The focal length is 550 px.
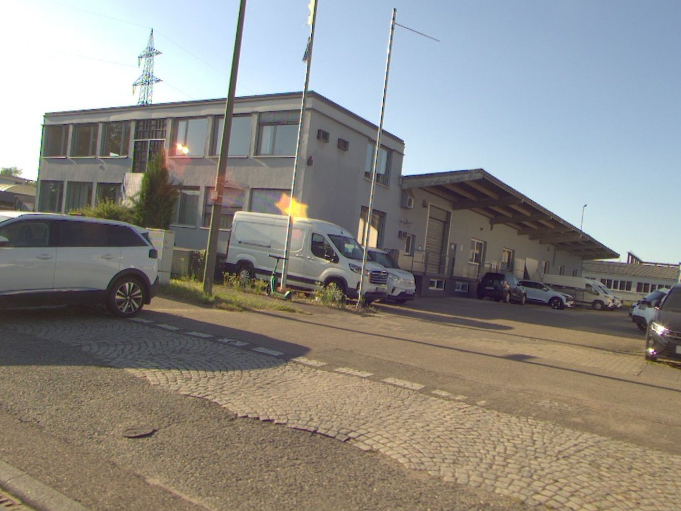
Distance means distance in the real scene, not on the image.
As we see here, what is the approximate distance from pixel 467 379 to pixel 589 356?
4.70 metres

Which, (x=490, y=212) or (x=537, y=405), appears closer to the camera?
(x=537, y=405)

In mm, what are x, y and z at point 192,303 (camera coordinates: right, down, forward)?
(-3321, 1047, 12615)

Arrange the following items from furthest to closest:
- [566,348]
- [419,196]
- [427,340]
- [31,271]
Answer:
[419,196]
[566,348]
[427,340]
[31,271]

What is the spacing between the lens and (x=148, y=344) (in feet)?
26.3

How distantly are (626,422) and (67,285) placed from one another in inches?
327

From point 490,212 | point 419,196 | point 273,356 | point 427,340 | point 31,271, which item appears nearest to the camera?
point 273,356

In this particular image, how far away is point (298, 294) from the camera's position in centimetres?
1734

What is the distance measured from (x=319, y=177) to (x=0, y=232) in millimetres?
15743

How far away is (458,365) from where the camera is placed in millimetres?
8433

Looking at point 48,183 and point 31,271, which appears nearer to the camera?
point 31,271

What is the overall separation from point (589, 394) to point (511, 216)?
3358cm

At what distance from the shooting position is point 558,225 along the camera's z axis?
44.3 m

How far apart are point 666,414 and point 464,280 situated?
26.2 meters

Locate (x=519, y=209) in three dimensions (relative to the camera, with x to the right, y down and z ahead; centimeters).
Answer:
(1205, -293, 3656)

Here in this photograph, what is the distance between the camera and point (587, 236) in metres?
49.1

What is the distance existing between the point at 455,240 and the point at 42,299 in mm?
29616

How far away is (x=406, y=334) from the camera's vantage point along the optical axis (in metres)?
11.9

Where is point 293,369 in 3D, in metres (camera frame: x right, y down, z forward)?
(-0.63, 1.48, 7.36)

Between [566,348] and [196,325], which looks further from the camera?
[566,348]

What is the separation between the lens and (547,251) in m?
55.3

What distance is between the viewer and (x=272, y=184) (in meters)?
23.4

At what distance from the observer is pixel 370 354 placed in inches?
342
